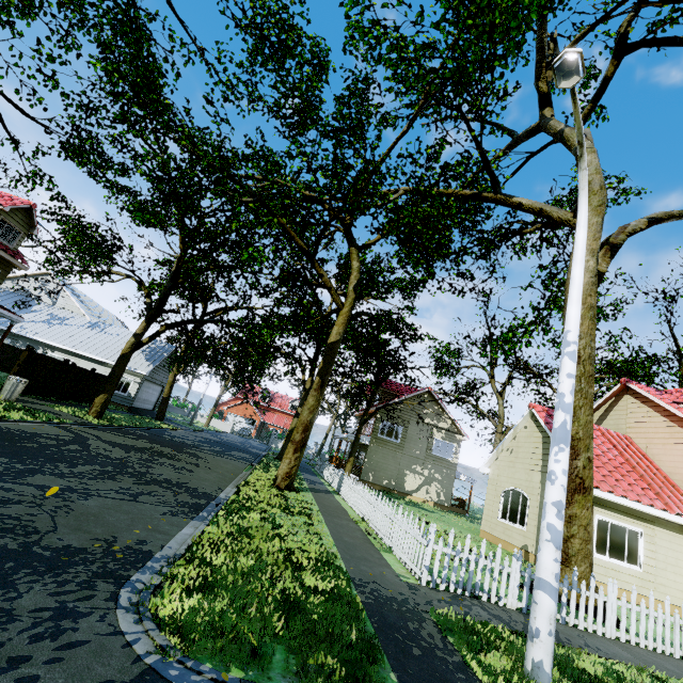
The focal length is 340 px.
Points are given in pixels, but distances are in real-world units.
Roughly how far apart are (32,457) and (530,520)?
1708 centimetres

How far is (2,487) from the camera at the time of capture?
533cm

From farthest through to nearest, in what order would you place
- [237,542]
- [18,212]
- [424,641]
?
[18,212] > [237,542] > [424,641]

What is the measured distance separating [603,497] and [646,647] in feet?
18.4

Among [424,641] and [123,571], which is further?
[424,641]

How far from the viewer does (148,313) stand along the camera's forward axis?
1848 centimetres

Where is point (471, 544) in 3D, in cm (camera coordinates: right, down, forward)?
(505, 793, 1331)

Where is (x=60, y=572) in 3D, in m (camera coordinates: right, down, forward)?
(-2.98, 2.45, 3.62)

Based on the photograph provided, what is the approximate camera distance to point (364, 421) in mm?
24922

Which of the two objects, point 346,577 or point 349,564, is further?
point 349,564

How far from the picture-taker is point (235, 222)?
48.0 ft

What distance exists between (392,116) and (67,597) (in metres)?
25.9

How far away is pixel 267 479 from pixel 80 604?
1232 centimetres

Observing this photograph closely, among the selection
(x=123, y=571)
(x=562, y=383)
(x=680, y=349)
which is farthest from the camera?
(x=680, y=349)

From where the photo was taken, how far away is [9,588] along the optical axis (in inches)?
123

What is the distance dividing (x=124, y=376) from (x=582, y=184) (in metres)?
31.6

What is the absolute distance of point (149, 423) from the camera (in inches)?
936

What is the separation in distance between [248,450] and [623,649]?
25.4 metres

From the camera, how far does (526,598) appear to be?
7145 millimetres

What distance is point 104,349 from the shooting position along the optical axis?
28.5 m

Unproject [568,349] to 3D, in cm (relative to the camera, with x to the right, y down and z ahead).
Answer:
(374, 13, 563)

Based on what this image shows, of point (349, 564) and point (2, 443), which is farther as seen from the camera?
point (2, 443)

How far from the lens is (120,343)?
29969 millimetres
